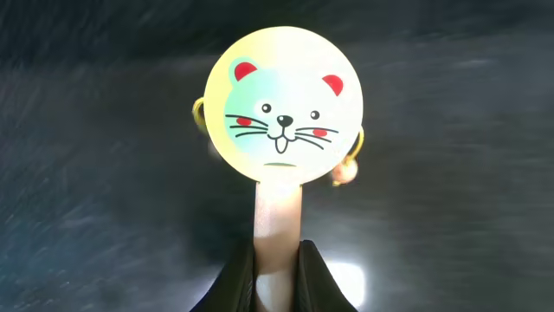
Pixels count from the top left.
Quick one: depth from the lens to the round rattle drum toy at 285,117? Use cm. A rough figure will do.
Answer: Approximately 9 cm
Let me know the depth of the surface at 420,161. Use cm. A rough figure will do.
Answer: Approximately 19 cm
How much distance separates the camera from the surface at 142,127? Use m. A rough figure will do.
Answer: Approximately 0.17 m
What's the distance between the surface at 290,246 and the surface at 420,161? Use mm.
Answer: Approximately 141 mm
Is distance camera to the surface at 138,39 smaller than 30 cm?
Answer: Yes
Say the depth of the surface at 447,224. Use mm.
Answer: Approximately 183 mm
